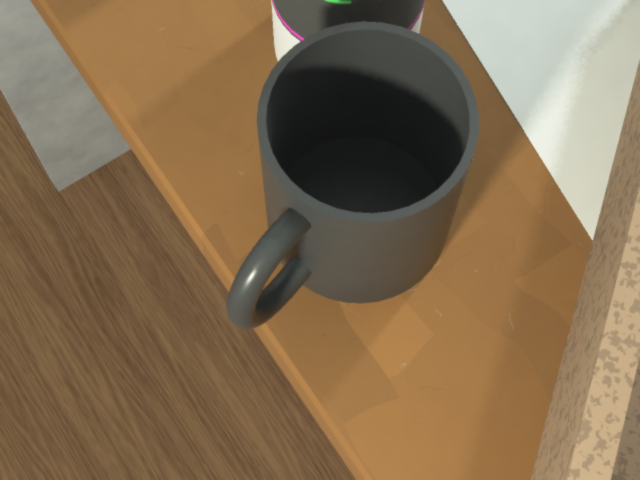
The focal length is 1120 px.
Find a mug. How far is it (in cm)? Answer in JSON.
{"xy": [359, 154], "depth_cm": 44.8}
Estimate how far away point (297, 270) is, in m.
0.408
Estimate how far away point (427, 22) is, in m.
0.474
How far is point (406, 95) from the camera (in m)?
0.408
